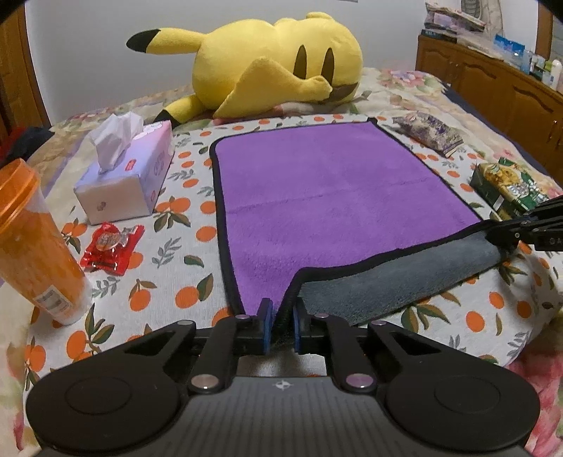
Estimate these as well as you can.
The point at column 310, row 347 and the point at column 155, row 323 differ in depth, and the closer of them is the point at column 310, row 347.
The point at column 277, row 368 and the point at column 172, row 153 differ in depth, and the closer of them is the point at column 277, row 368.
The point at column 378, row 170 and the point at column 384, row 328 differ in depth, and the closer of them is the point at column 384, row 328.
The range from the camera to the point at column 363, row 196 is 279 mm.
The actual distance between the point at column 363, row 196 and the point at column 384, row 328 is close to 214 mm.
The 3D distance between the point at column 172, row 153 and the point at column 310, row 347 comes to 356 mm.
